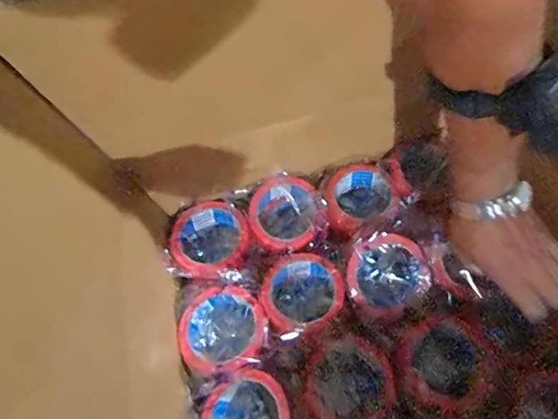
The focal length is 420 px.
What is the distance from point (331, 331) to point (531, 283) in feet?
0.727

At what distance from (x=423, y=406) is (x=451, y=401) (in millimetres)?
31

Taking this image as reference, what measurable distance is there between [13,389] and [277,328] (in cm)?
25.1

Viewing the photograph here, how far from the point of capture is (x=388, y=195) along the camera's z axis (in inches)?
23.11

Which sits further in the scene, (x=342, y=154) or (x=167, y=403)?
(x=342, y=154)

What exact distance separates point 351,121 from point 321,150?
0.056 m

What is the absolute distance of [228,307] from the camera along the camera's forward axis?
53.5 cm

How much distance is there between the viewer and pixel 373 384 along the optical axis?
0.485m

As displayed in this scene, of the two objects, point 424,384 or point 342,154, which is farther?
point 342,154

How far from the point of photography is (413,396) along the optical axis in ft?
1.552

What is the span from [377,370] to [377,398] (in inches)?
1.11

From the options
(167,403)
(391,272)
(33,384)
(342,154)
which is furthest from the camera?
(342,154)

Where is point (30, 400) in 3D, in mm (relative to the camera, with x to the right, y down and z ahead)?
(-172, 132, 330)

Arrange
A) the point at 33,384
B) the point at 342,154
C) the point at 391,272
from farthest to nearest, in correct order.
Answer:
1. the point at 342,154
2. the point at 391,272
3. the point at 33,384

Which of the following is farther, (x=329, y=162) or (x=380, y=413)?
(x=329, y=162)

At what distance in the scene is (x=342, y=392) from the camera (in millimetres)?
484

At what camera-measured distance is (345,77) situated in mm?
529

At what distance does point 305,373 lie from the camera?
1.607ft

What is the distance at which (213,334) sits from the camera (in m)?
0.514

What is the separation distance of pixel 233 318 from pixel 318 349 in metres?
0.108

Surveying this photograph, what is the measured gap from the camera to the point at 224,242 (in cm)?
57.9

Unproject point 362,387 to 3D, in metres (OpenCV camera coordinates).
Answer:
(0.096, 0.197, 0.485)

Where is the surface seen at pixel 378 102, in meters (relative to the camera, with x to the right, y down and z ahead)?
(0.131, -0.139, 0.531)
